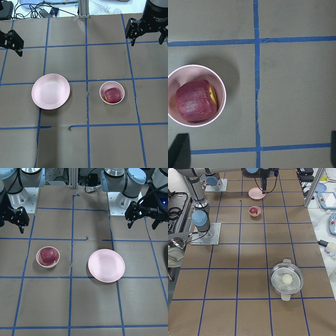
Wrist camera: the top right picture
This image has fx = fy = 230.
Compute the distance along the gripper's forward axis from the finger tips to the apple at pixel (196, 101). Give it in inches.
10.0 inches

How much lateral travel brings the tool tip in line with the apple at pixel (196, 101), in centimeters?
left by 9.6 centimeters

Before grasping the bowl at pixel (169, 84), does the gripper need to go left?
yes

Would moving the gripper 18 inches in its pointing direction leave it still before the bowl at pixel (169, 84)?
no

